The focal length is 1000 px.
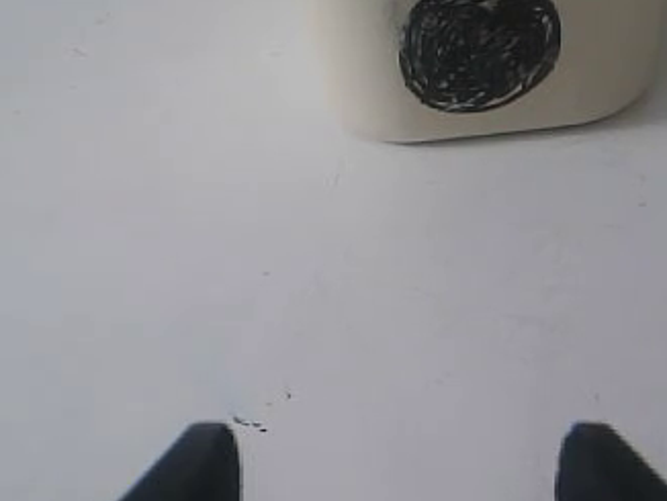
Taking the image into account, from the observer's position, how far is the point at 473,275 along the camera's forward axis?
36.5 centimetres

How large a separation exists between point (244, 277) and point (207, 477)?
0.267 metres

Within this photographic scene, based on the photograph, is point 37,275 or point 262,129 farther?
point 262,129

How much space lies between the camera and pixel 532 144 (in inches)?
16.88

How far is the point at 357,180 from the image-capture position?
1.396 ft

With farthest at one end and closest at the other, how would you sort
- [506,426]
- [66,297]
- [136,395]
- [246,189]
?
[246,189], [66,297], [136,395], [506,426]

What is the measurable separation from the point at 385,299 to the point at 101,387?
10.2 centimetres

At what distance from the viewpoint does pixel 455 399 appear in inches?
12.50

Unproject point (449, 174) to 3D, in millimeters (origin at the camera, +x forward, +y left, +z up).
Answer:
(420, -49, 32)

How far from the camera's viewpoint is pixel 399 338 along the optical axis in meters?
0.343

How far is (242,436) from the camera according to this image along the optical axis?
12.54 inches

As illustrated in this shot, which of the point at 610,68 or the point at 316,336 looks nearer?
the point at 316,336

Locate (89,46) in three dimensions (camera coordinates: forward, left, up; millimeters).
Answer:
(575, 137, 116)

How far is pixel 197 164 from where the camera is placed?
454 millimetres

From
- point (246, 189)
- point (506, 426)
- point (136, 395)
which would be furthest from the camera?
point (246, 189)

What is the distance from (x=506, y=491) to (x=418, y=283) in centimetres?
9.9

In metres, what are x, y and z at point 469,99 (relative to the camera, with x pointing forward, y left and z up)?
(0.405, -0.055, 0.062)

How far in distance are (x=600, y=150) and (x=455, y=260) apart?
0.092 metres

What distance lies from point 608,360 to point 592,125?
0.145 metres

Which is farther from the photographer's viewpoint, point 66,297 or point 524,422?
point 66,297

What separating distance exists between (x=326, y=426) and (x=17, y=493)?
0.095 metres

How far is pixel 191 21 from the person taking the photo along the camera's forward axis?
0.585 metres

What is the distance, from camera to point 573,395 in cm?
31.2
